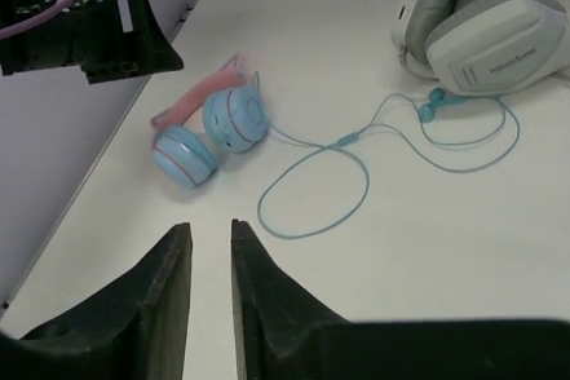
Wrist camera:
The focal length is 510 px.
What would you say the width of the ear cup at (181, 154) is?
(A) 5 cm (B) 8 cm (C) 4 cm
B

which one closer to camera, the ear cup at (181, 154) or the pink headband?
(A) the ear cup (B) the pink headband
A

